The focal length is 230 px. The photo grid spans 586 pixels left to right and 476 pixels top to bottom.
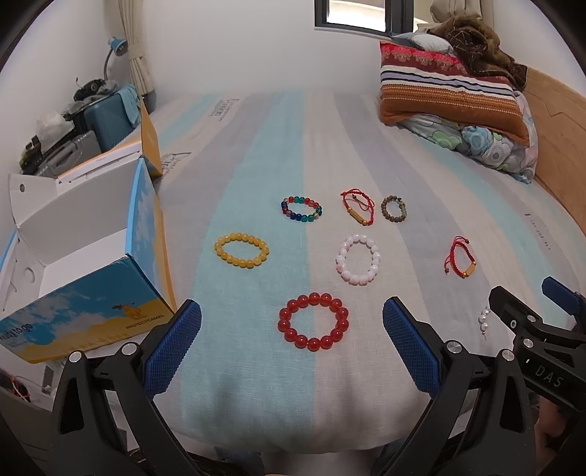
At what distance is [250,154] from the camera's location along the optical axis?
538 mm

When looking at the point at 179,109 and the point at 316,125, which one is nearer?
the point at 316,125

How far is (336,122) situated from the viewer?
0.748 metres

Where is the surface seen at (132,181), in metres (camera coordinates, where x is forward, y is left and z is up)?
(0.295, 0.261, 0.097)

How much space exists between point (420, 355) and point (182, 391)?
0.730 feet

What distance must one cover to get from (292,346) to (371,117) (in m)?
0.949

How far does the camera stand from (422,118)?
2.262ft

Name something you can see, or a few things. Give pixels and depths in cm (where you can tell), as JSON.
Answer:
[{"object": "bed", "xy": [256, 147], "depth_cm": 57.5}, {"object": "open box", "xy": [88, 264]}, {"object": "red bead bracelet", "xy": [313, 321]}]

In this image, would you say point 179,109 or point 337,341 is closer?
point 337,341

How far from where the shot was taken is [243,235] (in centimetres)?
31.3

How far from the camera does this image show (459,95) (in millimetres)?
526

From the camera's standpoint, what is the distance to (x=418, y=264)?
0.937ft

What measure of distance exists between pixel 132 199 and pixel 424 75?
40.35 inches

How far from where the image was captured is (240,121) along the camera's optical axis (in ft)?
2.509

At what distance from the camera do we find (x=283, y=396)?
0.583 ft

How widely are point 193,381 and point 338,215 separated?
307mm

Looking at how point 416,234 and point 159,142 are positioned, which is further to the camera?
point 159,142

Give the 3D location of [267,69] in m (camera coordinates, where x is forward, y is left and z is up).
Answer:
(0.947, 0.126, 0.916)
